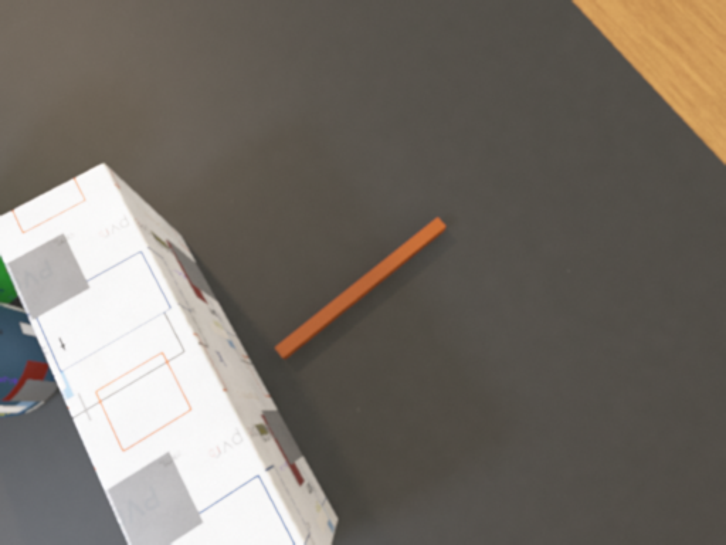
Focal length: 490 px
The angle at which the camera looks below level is 74 deg.
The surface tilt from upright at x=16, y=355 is 0 deg.
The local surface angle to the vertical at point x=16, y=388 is 0 deg.
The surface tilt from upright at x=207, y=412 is 90 deg.
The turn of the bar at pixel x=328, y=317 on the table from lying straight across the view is 40 deg.
